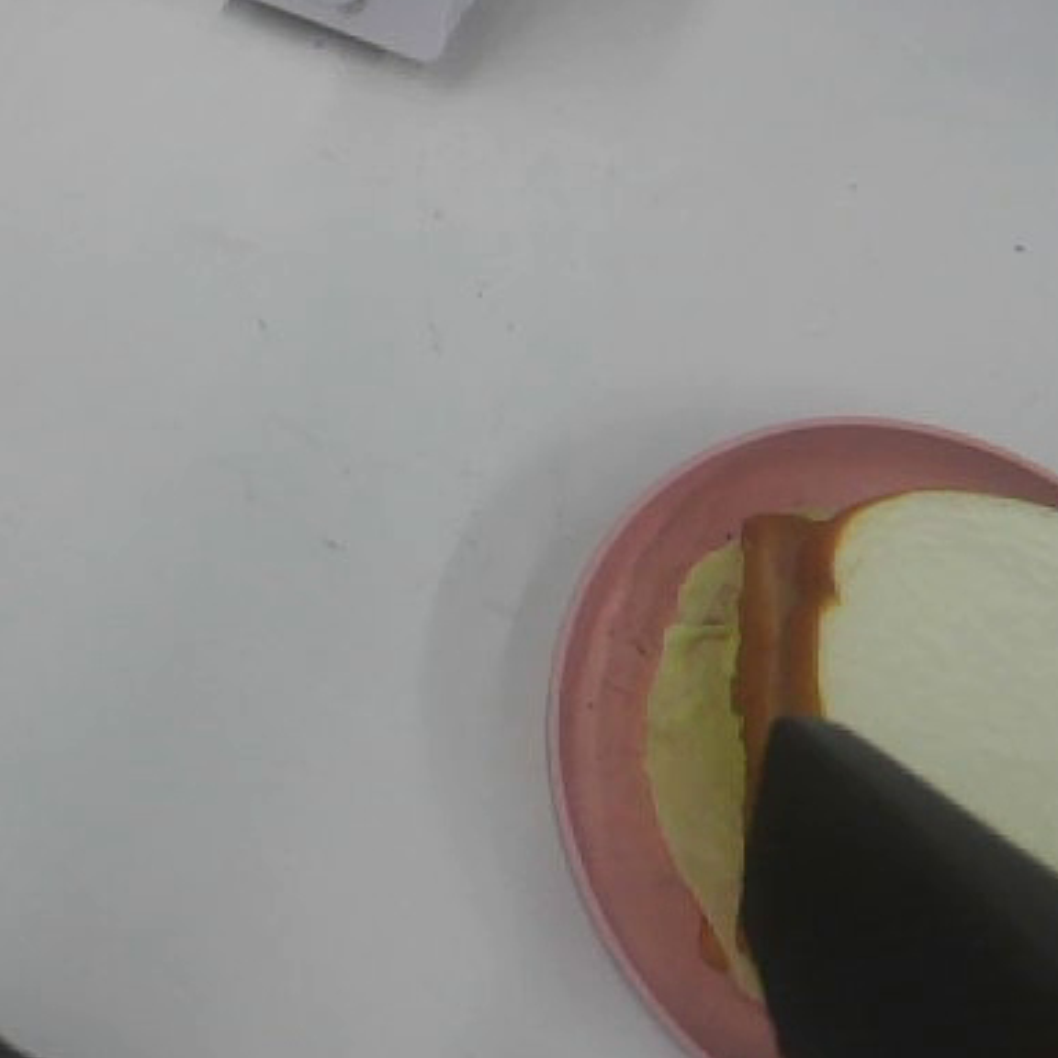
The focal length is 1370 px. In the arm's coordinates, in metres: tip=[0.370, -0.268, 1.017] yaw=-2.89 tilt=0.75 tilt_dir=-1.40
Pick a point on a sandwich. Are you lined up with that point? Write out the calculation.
Sandwich: pixel (971, 714)
Going straight down, the gripper lands at: (251, 956)
Offset right in the picture ≈ 0.186 m
Offset up in the picture ≈ 0.058 m
Picture right, in the arm's axes = (cos(yaw), sin(yaw)) = (cos(-2.89), sin(-2.89)) = (-0.969, -0.249)
Picture up, in the arm's axes = (-sin(yaw), cos(yaw)) = (0.249, -0.969)
Move = offset right × picture right + offset up × picture up = 0.186 × (-0.969, -0.249) + 0.058 × (0.249, -0.969) = (-0.166, -0.103) m
New position = tip + move = (0.370, -0.268) + (-0.166, -0.103) = (0.204, -0.371) m
Length of the move = √((-0.166)² + (-0.103)²) = 0.195 m
Lined up (within 0.02 m)? 0.195 ≥ 0.02, so no
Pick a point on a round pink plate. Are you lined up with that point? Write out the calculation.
Round pink plate: pixel (626, 681)
Going straight down, the gripper lands at: (251, 956)
Offset right in the picture ≈ 0.108 m
Offset up in the picture ≈ 0.075 m
Picture right, in the arm's axes = (cos(yaw), sin(yaw)) = (cos(-2.89), sin(-2.89)) = (-0.969, -0.249)
Picture up, in the arm's axes = (-sin(yaw), cos(yaw)) = (0.249, -0.969)
Move = offset right × picture right + offset up × picture up = 0.108 × (-0.969, -0.249) + 0.075 × (0.249, -0.969) = (-0.086, -0.100) m
New position = tip + move = (0.370, -0.268) + (-0.086, -0.100) = (0.284, -0.368) m
Length of the move = √((-0.086)² + (-0.100)²) = 0.132 m
Lined up (within 0.02 m)? 0.132 ≥ 0.02, so no
